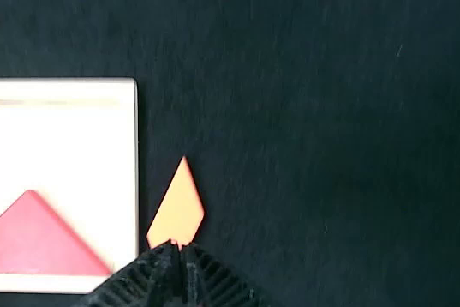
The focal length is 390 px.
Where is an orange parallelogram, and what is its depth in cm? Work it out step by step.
Pixel: (177, 208)
Opposite edges: (163, 199), (202, 218)
Apparent span = √((202 − 163)² + (218 − 199)²) = 43 px
Actual span ≈ 2.5 cm
Depth = focal length × actual span / apparent span = 390 × 2.5 / 43 = 22.7 cm
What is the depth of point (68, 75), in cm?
22.8
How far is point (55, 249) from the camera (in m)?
0.226
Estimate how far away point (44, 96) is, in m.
0.223
